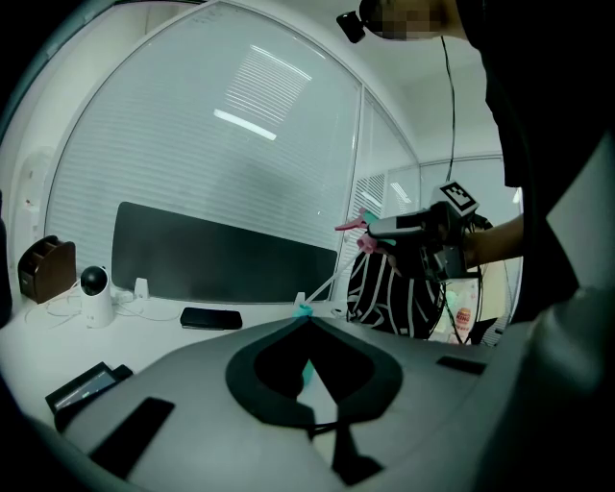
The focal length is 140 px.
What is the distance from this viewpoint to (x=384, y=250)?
9.09 inches

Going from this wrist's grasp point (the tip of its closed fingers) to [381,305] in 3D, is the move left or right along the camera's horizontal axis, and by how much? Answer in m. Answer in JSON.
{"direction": "right", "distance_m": 0.237}

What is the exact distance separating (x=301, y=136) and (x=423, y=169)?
1.820 m

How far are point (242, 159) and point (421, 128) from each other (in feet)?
5.720

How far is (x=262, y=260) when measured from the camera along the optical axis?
18.26 inches

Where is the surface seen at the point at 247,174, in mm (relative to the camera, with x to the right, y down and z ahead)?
(-207, -242, 445)

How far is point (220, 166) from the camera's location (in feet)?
1.284

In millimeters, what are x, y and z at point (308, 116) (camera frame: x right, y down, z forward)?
(4, -605, 549)

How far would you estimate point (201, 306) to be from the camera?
13.79 inches

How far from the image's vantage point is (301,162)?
557mm

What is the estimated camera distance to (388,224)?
0.201 meters

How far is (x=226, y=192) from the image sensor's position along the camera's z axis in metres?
0.415

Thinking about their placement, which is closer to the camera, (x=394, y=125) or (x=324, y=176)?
(x=324, y=176)

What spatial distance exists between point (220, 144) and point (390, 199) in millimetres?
1131

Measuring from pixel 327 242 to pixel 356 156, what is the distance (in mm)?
555

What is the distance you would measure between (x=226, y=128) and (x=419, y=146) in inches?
74.86

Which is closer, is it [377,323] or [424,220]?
[424,220]

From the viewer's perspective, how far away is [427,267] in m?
0.205

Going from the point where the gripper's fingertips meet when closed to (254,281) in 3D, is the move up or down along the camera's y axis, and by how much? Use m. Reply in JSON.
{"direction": "down", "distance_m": 0.065}

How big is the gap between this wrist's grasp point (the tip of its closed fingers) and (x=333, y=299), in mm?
658

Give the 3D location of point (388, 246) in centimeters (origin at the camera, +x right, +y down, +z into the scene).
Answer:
(13.5, 0.2, 22.5)

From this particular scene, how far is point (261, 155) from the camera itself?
0.463 meters

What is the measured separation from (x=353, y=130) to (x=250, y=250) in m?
0.901

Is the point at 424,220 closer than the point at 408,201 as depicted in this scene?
Yes

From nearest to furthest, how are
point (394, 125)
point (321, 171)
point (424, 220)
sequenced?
point (424, 220), point (321, 171), point (394, 125)

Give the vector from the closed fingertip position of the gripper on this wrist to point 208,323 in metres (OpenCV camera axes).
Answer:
(-0.241, 0.128, 0.164)

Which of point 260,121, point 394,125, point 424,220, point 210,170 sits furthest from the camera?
point 394,125
